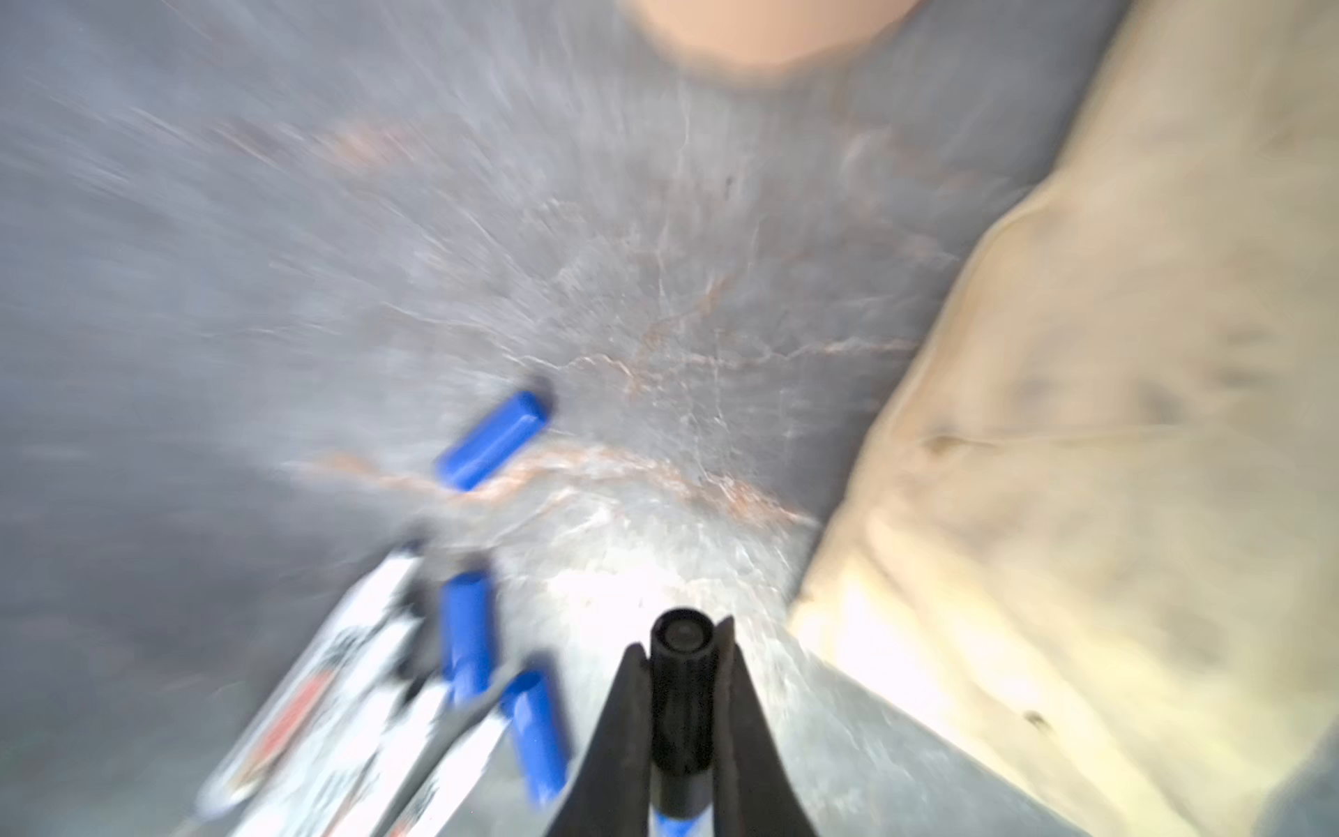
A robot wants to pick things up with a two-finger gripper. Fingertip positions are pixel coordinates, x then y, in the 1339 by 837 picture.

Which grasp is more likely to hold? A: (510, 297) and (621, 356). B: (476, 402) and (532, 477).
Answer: B

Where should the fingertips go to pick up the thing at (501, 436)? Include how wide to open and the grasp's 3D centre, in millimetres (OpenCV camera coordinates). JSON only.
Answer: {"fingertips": [[471, 392], [537, 487]], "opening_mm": 35, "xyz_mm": [-55, 11, 149]}

